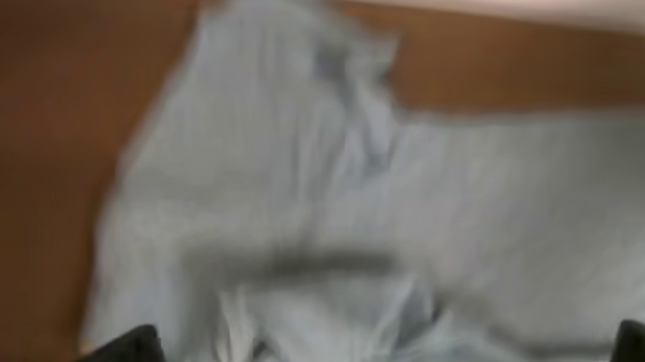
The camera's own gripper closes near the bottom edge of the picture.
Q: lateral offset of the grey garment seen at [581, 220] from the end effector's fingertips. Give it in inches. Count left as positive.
-6.5
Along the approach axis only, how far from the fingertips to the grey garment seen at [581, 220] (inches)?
11.2
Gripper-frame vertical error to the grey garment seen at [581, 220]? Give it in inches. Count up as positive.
-5.4
